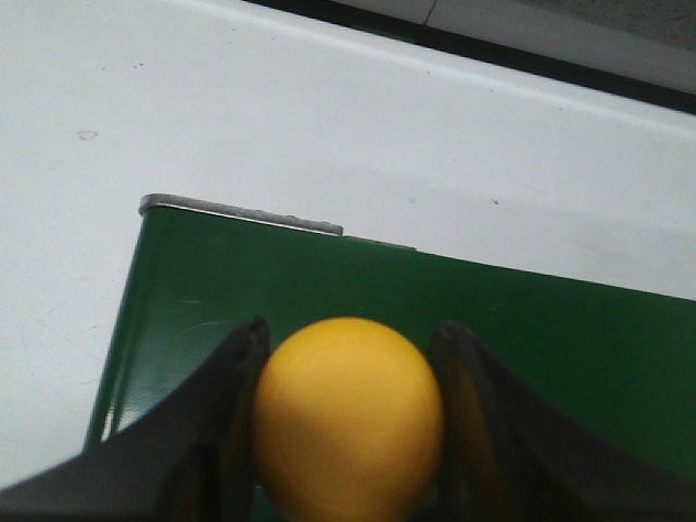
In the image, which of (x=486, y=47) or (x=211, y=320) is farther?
(x=486, y=47)

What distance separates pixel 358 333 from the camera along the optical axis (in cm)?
11.2

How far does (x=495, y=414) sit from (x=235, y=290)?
0.136 metres

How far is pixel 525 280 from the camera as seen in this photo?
23.3cm

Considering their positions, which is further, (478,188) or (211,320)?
(478,188)

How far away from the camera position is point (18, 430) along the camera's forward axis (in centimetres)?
23.4

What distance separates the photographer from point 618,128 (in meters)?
0.369

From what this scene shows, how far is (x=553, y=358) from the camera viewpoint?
0.224 meters

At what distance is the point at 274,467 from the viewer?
10.1 cm

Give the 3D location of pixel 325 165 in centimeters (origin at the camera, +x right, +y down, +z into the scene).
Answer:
(-1.3, -5.5, 30.9)

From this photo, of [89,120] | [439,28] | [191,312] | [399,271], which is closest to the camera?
[191,312]

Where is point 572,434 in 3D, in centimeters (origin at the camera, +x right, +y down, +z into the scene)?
(3.2, 2.4, 7.8)

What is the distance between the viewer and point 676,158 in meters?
0.372

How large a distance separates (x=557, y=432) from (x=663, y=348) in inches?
7.56

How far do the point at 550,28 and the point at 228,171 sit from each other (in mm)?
222

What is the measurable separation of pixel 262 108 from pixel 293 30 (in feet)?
0.206

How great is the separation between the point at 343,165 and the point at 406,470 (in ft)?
0.757

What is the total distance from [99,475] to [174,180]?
0.783 ft

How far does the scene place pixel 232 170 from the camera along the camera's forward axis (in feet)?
0.966

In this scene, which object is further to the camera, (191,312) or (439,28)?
(439,28)

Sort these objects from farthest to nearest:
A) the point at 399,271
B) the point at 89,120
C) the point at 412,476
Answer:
the point at 89,120
the point at 399,271
the point at 412,476

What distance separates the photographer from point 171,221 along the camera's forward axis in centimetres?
20.6

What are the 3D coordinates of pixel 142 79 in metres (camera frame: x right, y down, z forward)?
(-0.115, -0.102, 0.300)
